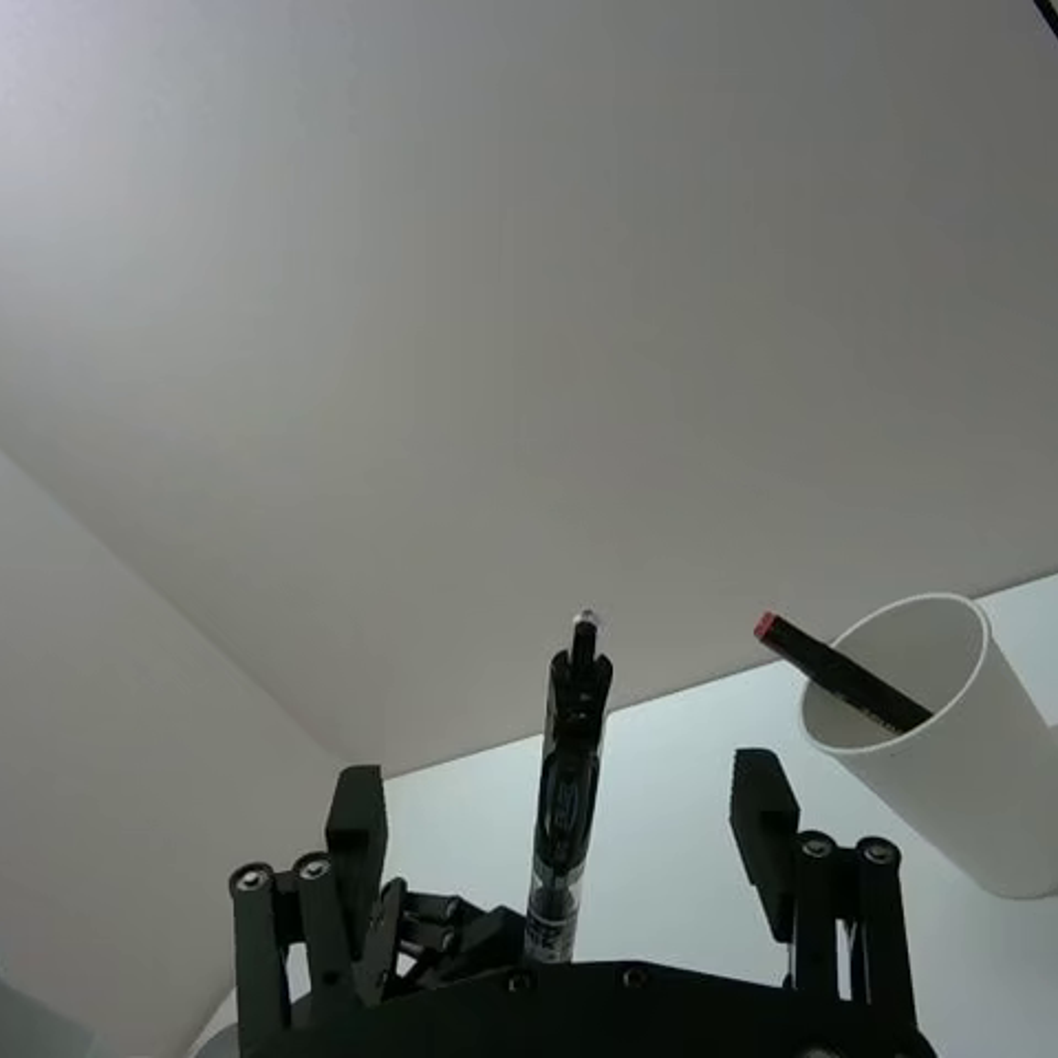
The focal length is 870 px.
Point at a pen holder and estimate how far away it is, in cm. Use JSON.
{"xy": [979, 781], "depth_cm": 33.5}
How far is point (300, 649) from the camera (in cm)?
91.3
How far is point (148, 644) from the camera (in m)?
0.918
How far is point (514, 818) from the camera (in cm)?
73.7
